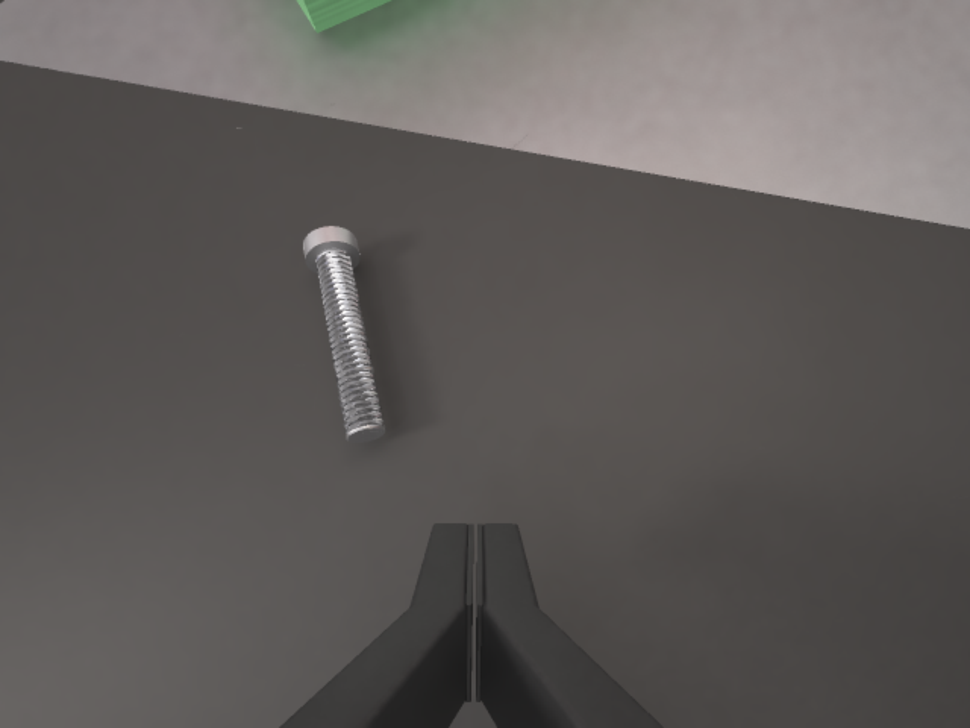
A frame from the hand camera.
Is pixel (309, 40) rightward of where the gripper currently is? Nope.
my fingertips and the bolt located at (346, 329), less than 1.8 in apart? Nope.
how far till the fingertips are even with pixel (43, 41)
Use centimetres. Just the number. 23.9
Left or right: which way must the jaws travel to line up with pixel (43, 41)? left
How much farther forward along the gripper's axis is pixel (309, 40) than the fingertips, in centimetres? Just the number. 20.6
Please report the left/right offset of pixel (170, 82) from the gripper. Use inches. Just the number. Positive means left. 5.8
